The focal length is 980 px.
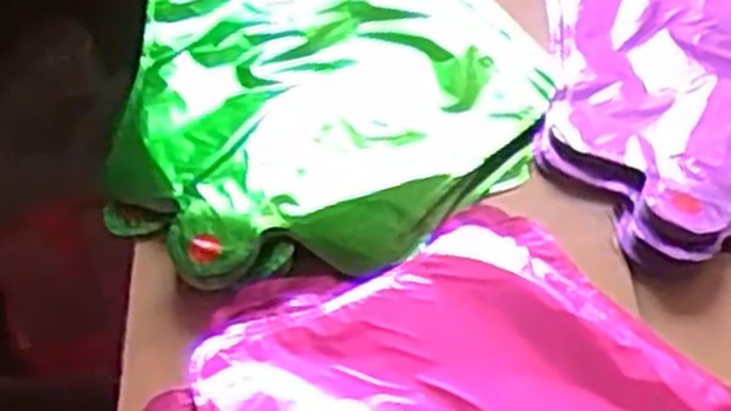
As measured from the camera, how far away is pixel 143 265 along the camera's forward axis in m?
0.50

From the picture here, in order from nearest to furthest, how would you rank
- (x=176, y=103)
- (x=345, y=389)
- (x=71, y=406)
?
(x=345, y=389) → (x=176, y=103) → (x=71, y=406)

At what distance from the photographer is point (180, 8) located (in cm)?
61.4

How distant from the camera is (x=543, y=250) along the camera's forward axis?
504mm

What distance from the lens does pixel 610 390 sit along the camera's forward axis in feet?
1.45

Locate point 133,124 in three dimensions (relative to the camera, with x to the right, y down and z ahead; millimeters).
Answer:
(-129, -45, 548)

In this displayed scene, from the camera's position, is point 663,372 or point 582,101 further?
point 582,101

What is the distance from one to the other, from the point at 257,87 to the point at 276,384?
0.20 meters

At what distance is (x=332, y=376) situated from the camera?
17.69 inches

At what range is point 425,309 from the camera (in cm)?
47.9

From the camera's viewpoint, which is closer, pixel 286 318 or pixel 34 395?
pixel 286 318

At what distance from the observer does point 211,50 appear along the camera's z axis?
1.931 ft

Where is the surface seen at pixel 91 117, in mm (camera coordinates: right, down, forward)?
(-326, -104, 1170)

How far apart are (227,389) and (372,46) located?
243 mm

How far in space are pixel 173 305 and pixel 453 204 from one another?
0.508 ft

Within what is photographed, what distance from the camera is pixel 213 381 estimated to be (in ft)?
1.45

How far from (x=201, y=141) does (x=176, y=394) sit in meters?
0.15

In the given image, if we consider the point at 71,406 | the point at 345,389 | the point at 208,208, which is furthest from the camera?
the point at 71,406

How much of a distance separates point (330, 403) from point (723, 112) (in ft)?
0.95

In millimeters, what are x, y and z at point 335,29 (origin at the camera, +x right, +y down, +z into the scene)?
(-18, -107, 600)

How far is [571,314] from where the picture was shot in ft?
1.55

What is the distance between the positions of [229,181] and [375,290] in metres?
0.09

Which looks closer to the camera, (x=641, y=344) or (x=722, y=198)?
(x=641, y=344)
